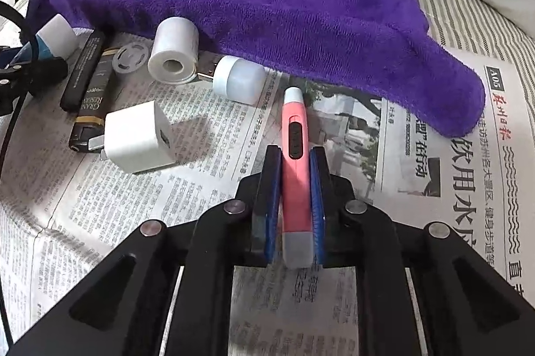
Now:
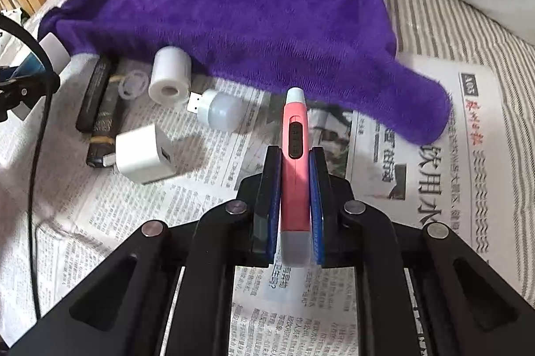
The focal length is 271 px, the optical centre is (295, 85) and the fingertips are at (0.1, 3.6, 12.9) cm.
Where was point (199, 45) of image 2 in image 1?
[211, 16]
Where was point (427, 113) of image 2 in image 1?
[461, 102]
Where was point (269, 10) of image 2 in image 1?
out of view
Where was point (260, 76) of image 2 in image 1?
[278, 55]
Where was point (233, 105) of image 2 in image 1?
[256, 72]
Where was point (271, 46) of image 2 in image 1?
[297, 18]
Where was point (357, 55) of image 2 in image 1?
[394, 33]
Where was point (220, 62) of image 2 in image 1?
[233, 37]
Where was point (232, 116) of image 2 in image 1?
[254, 84]
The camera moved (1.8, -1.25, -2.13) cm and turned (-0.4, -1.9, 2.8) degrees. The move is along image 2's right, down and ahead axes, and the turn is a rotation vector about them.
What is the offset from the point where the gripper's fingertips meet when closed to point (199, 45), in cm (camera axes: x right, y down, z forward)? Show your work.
Same point in image 1: (211, 16)
Lens distortion: too large to triangulate
Depth by eye: about 17.1 cm
Right of the camera: about -6.4 cm
Down from the camera: about -2.7 cm
From the fingertips = (right, down, depth) - fingertips = (-6.4, -2.7, 17.1) - (0.1, 3.6, 12.9) = (-6.5, -6.3, 4.2) cm
Would closing now pinch that exact spot? no
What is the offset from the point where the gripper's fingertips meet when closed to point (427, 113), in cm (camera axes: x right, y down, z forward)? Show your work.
Same point in image 1: (461, 102)
Lens distortion: too large to triangulate
Depth by eye: about 14.2 cm
Right of the camera: about 7.6 cm
Down from the camera: about 1.6 cm
From the fingertips = (right, down, depth) - fingertips = (7.6, 1.6, 14.2) - (0.1, 3.6, 12.9) = (7.5, -2.0, 1.3) cm
Would closing now pinch that exact spot? no
